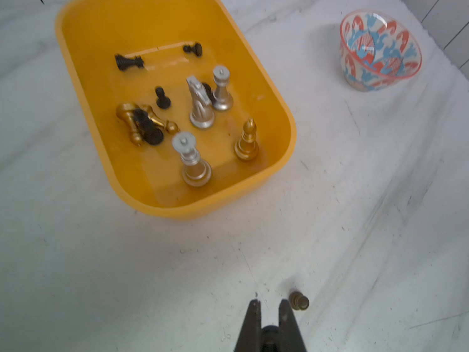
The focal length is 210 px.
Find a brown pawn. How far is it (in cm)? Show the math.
Location: (246, 146)
Edges: (243, 124), (248, 160)
Apparent span = sqrt((248 - 243)^2 + (160 - 124)^2) = 36 px
Physical span: about 4.1 cm
Depth = focal length * physical span / apparent span = 210 * 4.1 / 36 = 23.9 cm
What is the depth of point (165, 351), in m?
0.18
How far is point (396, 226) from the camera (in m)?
0.26
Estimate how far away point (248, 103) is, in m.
0.26
